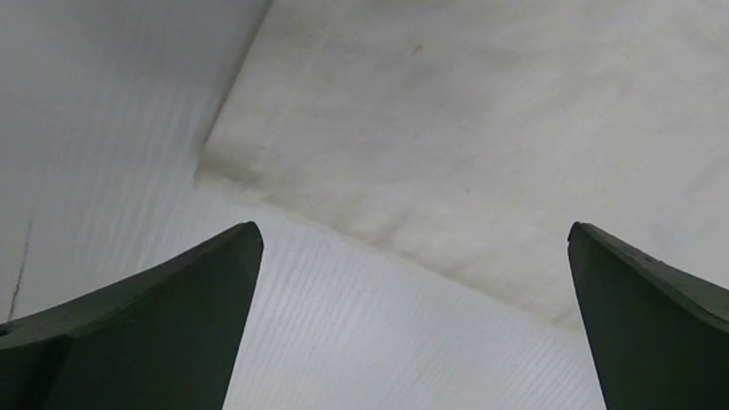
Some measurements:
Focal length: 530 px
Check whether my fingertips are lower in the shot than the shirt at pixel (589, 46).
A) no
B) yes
B) yes
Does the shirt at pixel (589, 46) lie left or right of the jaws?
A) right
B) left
A) right
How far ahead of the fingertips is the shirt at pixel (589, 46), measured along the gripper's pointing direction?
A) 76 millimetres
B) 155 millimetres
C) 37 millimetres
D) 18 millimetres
A) 76 millimetres
